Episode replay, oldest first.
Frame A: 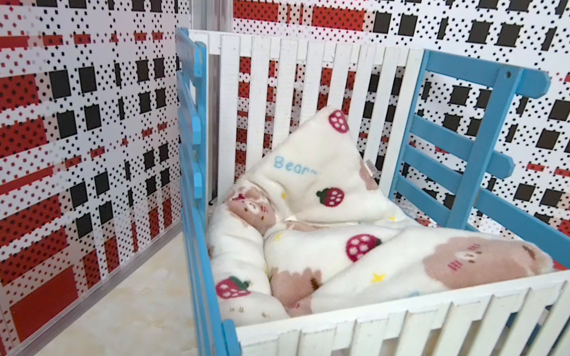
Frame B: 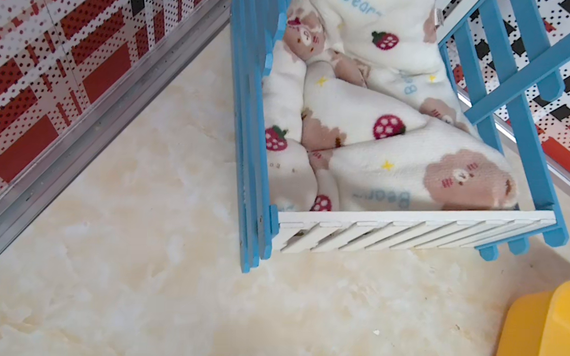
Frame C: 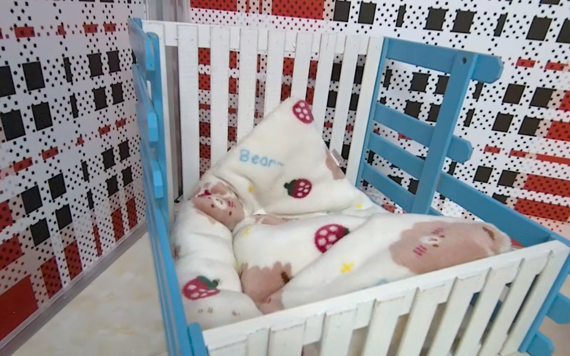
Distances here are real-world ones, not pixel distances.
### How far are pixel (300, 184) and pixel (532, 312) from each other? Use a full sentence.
The actual distance between pixel (300, 184) and pixel (532, 312) is close to 23.8 centimetres.

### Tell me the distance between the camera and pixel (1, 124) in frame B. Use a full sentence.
Pixel (1, 124) in frame B lies at roughly 29.3 centimetres from the camera.

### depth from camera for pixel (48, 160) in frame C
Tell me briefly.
The depth of pixel (48, 160) in frame C is 33.3 centimetres.

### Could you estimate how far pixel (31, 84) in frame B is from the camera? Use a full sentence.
By my estimate, pixel (31, 84) in frame B is 29.9 centimetres from the camera.

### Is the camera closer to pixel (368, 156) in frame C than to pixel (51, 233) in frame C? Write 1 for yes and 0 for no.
0

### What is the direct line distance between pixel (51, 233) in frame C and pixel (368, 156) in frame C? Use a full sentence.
The distance separating pixel (51, 233) in frame C and pixel (368, 156) in frame C is roughly 40.6 centimetres.

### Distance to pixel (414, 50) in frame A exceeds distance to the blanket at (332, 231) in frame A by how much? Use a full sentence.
Along the optical axis, pixel (414, 50) in frame A lies beyond the blanket at (332, 231) in frame A by 10.4 centimetres.

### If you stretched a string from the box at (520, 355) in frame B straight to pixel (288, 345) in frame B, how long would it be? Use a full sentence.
The distance of the box at (520, 355) in frame B from pixel (288, 345) in frame B is about 22.9 centimetres.

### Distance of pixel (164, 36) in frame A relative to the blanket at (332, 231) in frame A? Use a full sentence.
The segment joining the blanket at (332, 231) in frame A and pixel (164, 36) in frame A has a length of 29.9 centimetres.

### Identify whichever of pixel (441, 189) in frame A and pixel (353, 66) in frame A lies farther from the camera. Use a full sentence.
Of pixel (441, 189) in frame A and pixel (353, 66) in frame A, the one sitting further away is pixel (441, 189) in frame A.

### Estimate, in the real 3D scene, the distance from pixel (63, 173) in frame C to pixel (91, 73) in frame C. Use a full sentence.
A string stretched from pixel (63, 173) in frame C to pixel (91, 73) in frame C would measure 10.6 centimetres.

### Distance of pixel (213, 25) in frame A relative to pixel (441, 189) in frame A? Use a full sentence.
The direct distance between pixel (441, 189) in frame A and pixel (213, 25) in frame A works out to 37.7 centimetres.

